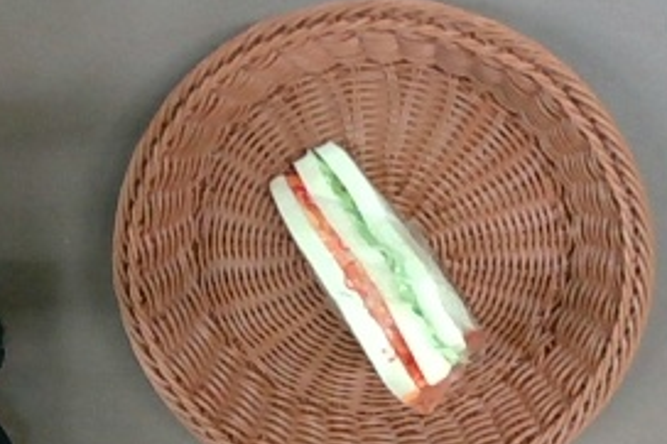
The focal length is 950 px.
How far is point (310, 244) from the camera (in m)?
0.500
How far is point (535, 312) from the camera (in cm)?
55.9
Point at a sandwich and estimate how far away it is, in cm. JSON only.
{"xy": [371, 271], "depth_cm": 48.0}
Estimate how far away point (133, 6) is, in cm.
54.4
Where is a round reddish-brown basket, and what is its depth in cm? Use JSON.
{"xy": [204, 339], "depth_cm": 56.5}
